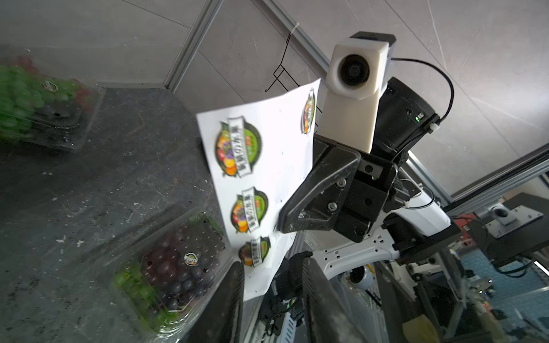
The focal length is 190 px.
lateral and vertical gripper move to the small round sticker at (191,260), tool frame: Left: 15 centimetres, then down: 22 centimetres
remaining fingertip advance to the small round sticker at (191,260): 17 centimetres
